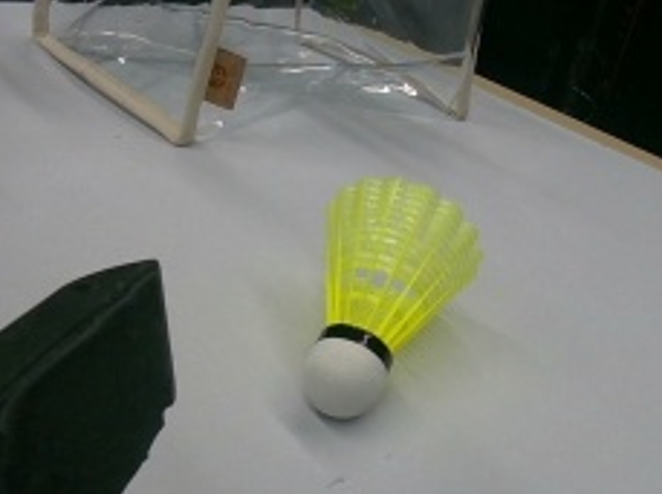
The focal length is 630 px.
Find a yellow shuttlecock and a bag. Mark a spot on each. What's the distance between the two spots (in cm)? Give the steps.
Yellow shuttlecock: pixel (403, 238), depth ~ 22.4 cm
Bag: pixel (224, 7), depth ~ 33.9 cm
Difference across the image ~ 16.2 cm
Depth difference = 33.9 - 22.4 = 11.5 cm
Straight-line distance = sqrt(difference across the image**2 + depth difference**2) = sqrt(16.2**2 + 11.5**2) = 19.9 cm
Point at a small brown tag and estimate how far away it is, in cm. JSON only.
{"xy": [229, 62], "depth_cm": 35.0}
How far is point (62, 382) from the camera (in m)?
0.06
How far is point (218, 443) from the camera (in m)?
0.19
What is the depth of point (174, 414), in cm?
19.6
